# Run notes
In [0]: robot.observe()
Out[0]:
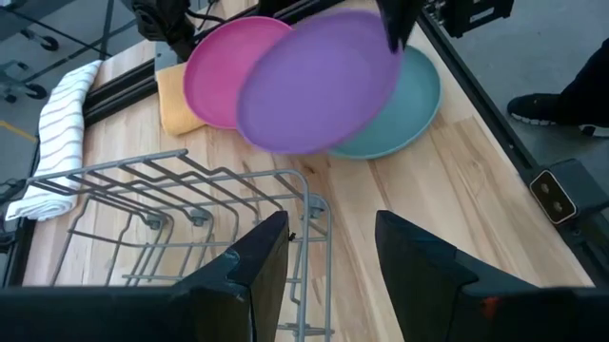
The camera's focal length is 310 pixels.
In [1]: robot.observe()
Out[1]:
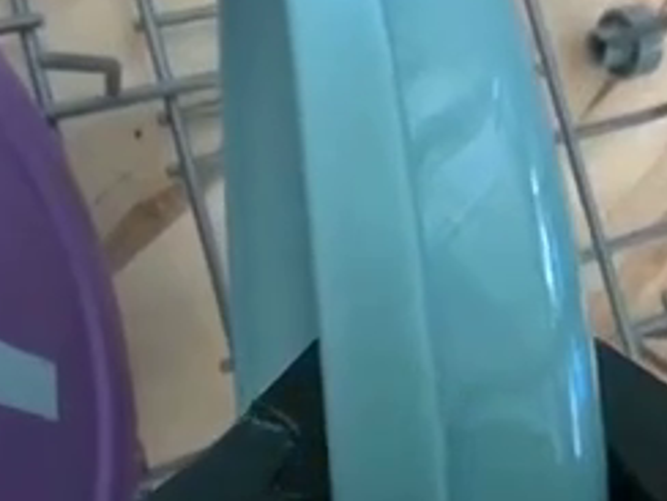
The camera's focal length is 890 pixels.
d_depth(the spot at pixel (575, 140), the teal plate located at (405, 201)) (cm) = 25.1
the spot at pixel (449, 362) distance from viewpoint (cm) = 6.3
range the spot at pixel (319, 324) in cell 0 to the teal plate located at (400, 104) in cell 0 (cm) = 28.0
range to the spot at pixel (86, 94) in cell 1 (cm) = 26.3
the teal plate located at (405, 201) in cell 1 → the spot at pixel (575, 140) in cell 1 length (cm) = 26.7
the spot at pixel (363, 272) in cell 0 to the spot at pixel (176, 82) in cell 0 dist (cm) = 43.3
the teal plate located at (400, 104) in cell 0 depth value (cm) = 39.9
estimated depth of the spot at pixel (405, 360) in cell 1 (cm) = 6.2
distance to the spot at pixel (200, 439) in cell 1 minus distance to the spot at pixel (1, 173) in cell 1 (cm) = 9.9
